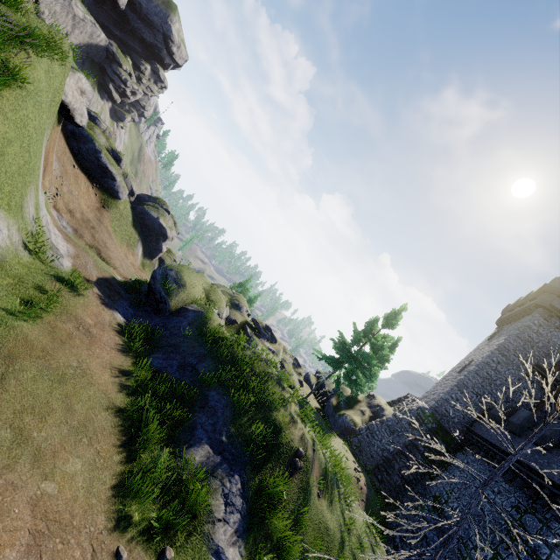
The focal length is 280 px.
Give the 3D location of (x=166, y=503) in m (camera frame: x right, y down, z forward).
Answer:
(-2.82, 5.57, 6.97)

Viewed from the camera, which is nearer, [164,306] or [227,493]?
[227,493]

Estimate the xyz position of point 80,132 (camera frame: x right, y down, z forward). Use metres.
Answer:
(-16.32, -12.04, 22.86)

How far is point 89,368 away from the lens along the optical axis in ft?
29.1

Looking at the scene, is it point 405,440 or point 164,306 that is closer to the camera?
point 164,306

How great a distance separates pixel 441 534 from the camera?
55.9ft

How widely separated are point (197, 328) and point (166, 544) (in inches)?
354

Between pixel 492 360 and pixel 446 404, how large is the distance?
5.70 m

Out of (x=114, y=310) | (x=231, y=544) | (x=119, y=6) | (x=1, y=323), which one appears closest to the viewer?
(x=231, y=544)

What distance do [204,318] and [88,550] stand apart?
10.7 m

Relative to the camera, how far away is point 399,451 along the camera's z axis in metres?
24.5

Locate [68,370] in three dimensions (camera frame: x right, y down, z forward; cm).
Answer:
(-614, 263, 814)

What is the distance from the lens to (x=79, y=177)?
74.4 ft

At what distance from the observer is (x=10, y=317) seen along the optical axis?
8125mm

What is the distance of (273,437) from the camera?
10.1 m

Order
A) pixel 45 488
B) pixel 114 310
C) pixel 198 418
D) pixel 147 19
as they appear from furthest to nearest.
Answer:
pixel 147 19 > pixel 114 310 > pixel 198 418 > pixel 45 488

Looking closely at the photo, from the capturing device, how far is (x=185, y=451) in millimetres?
8180

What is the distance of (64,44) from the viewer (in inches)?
513

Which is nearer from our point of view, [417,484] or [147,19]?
[417,484]

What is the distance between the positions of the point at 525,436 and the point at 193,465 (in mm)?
21010

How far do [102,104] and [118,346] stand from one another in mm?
69034

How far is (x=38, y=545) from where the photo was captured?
183 inches

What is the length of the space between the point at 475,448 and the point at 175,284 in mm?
25444
